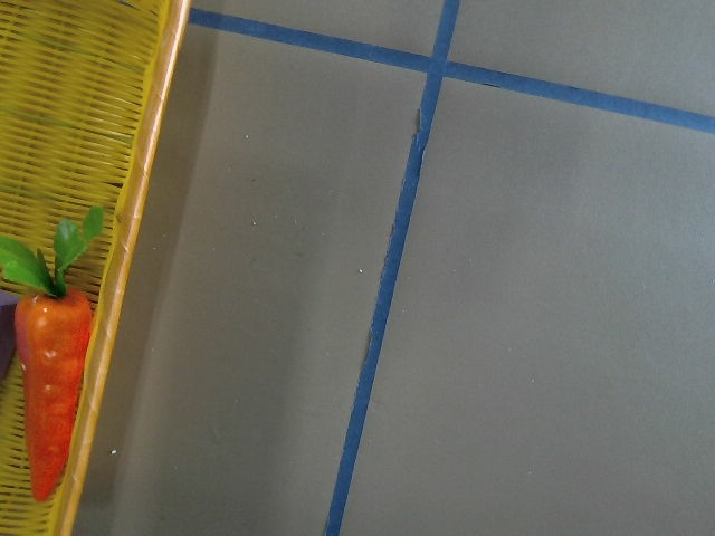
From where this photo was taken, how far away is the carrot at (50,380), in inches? 12.3
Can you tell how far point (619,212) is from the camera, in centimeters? 33.4
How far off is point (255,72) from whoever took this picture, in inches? 13.0
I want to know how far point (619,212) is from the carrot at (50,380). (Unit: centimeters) 37.1
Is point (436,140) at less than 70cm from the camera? yes
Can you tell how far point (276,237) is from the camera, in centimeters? 33.9
